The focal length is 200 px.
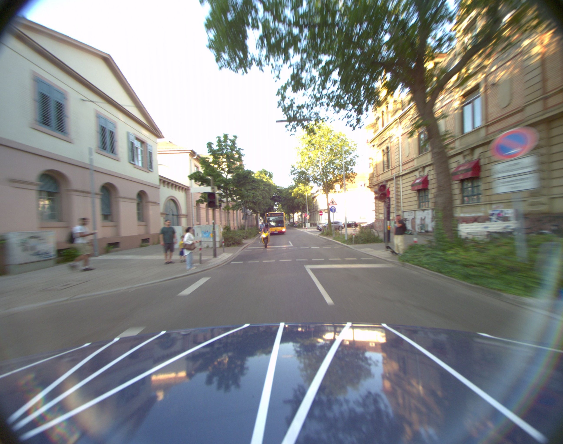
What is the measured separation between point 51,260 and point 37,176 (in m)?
3.28

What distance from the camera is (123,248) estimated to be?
11685 millimetres

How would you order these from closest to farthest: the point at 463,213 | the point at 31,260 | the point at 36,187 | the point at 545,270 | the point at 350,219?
the point at 545,270
the point at 31,260
the point at 36,187
the point at 463,213
the point at 350,219

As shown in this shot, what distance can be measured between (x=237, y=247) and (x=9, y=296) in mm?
9570

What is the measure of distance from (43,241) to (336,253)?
40.5ft

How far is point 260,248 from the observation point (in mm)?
13823

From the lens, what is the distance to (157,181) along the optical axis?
50.5 ft

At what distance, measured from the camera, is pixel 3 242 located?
6.60 meters

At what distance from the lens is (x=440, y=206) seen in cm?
569

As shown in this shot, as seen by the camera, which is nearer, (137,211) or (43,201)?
(43,201)

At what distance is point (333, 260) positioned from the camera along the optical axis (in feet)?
28.3

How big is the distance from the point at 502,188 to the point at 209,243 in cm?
1297

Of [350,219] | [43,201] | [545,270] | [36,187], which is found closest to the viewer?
[545,270]

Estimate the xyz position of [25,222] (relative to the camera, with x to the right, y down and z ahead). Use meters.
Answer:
(-9.48, -0.06, 7.28)

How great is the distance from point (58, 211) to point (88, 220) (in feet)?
3.58

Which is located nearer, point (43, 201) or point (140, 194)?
point (43, 201)

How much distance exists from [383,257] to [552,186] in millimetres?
6716

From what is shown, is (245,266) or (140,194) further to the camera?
(140,194)

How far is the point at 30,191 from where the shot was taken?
744cm

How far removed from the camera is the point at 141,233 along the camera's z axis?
1383 cm

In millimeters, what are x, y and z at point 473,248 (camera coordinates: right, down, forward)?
(5140, 660, 5334)

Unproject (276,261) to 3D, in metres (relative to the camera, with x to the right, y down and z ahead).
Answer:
(-0.29, 1.67, 8.88)

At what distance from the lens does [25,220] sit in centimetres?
727
